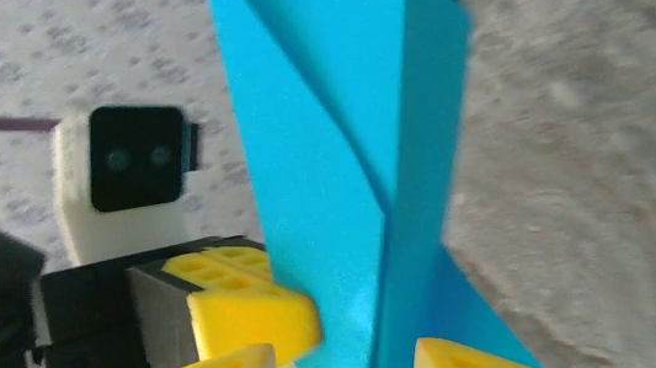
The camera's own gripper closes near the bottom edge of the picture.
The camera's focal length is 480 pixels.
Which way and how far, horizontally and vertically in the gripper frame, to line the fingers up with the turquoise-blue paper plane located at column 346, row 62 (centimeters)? 0.1 cm right and 4.6 cm up
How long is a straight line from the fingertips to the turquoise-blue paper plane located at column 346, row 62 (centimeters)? Approx. 7.8 cm
